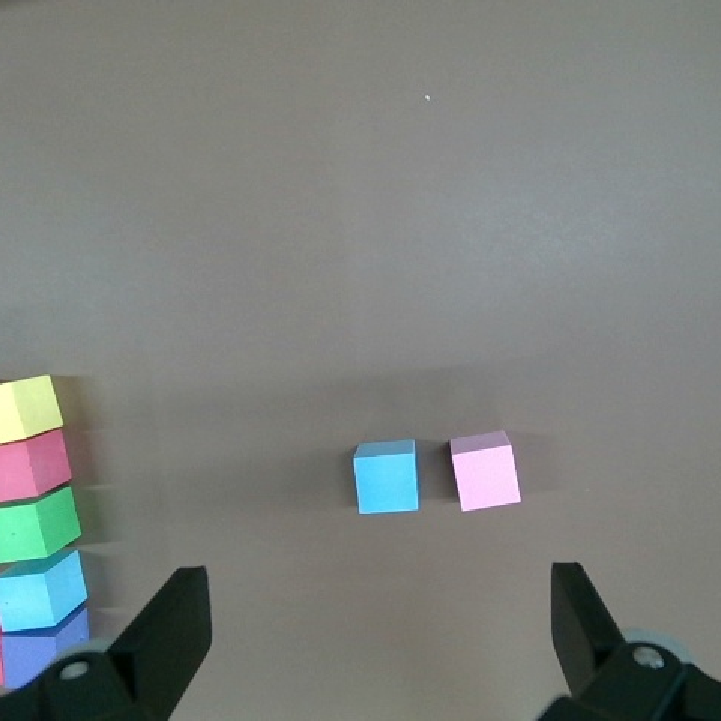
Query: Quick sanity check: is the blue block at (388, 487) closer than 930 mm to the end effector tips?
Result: yep
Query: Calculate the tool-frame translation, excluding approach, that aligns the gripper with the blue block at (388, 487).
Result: left: 17 mm; down: 115 mm
